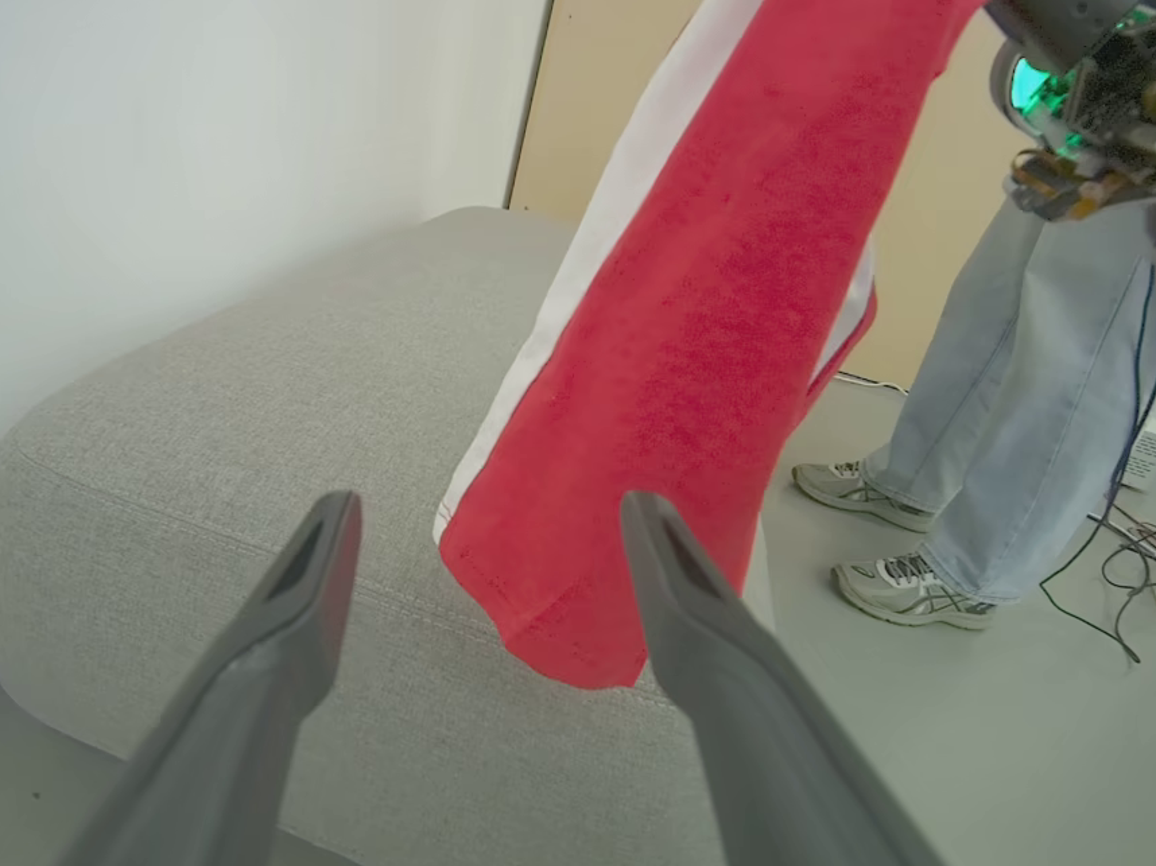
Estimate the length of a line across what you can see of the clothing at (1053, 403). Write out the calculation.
Physical size: about 27.7 cm
Edge pixels: (933, 339), (1125, 441)
Size in the image = sqrt((1125 - 933)^2 + (441 - 339)^2) = 217 px
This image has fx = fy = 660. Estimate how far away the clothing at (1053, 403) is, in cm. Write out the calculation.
Depth = focal length * physical size / size in the image = 660 * 27.7 / 217 = 84.2 cm
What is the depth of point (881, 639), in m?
0.954
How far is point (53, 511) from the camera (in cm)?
39.5
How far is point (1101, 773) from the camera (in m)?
0.801
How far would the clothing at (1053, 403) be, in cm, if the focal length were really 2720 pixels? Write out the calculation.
Depth = focal length * physical size / size in the image = 2720 * 27.7 / 217 = 347.2 cm
